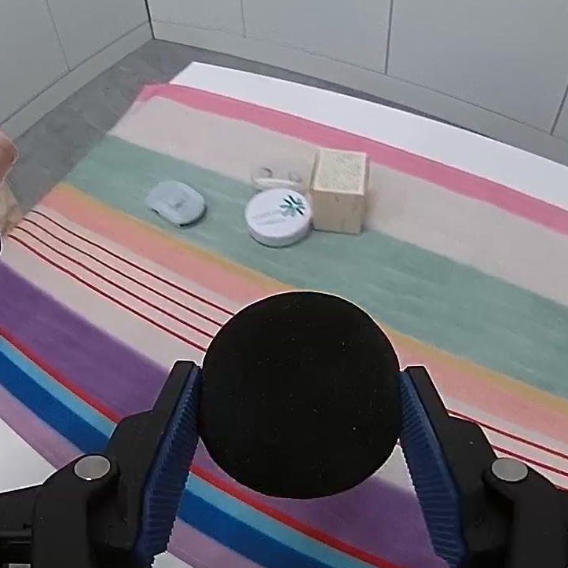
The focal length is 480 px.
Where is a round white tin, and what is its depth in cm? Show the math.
Position in the image: (280, 218)
Edges: (244, 218), (312, 218)
Size in pixels = 312 − 244 = 68 px
Actual size ≈ 5.7 cm
Distance = focal length × actual size / size in pixels = 480 × 5.7 / 68 = 40.2 cm
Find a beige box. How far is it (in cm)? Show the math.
Position in the image: (338, 189)
Edges: (335, 233), (341, 150)
Size in pixels = √((341 − 335)² + (233 − 150)²) = 83 px
Actual size ≈ 7.0 cm
Distance = focal length × actual size / size in pixels = 480 × 7.0 / 83 = 40.5 cm
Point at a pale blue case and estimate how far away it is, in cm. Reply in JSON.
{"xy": [175, 203], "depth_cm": 42.9}
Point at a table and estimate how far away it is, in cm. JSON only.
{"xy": [529, 165], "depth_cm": 46.2}
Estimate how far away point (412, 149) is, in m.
0.479
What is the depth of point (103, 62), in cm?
144.6
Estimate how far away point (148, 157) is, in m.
0.485
